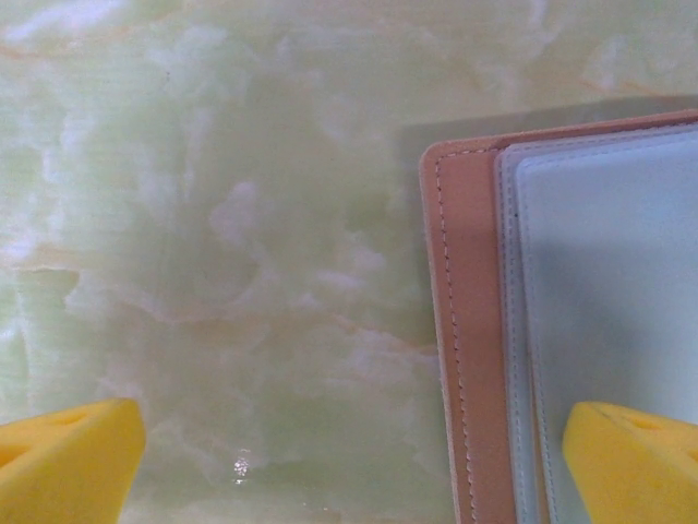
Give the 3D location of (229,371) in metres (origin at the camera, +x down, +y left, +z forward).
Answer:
(0.026, 0.029, 0.103)

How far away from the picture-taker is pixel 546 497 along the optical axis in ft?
0.316

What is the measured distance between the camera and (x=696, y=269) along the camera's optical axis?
9.0cm

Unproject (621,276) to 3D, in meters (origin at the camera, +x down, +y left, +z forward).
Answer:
(0.003, -0.055, 0.086)

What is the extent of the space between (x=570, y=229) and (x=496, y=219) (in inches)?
0.57

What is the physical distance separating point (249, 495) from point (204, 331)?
41 millimetres

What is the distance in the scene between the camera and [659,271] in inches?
3.39

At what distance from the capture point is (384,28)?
0.328ft

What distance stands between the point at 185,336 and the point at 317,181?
4.9 centimetres

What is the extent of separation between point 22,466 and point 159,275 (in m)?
0.049

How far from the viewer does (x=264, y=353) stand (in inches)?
4.04

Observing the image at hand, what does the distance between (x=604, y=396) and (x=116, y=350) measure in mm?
112

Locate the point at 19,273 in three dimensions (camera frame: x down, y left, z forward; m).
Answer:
(0.003, 0.081, 0.104)

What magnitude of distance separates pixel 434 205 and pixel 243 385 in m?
0.061

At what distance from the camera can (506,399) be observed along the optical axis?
92 mm

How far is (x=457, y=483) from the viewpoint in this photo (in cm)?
10.1

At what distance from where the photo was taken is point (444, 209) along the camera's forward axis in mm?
90

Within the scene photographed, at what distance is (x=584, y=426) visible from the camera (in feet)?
0.276
